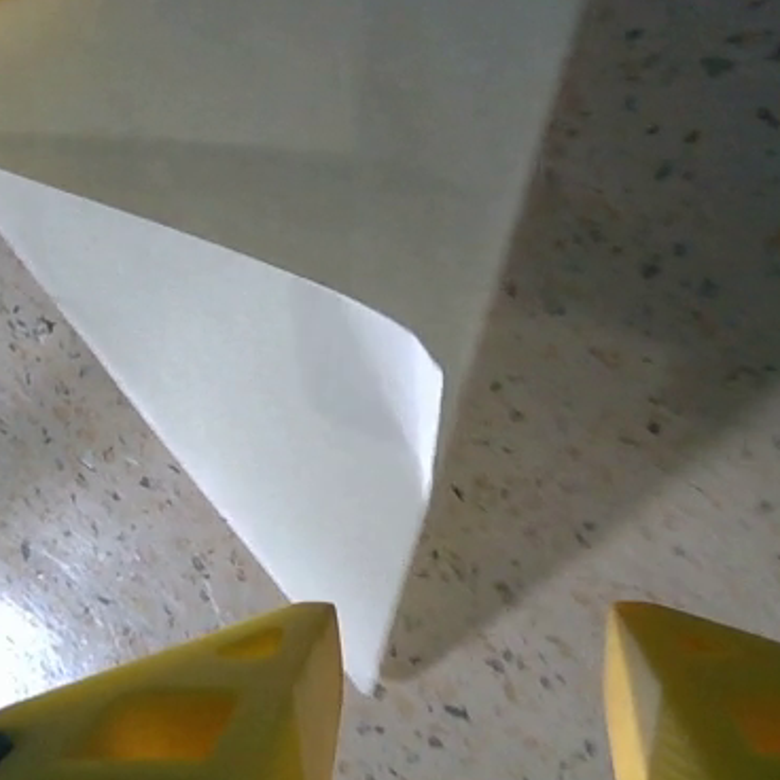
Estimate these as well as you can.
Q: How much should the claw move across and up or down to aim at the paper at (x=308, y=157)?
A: To center the paper at (x=308, y=157) on the tool axis, the gripper moves 2.8 cm left and 3.7 cm up.
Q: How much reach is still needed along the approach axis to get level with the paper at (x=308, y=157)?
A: Measured along the approach axis, the fingertips are short of the paper at (x=308, y=157) by 7.3 cm.
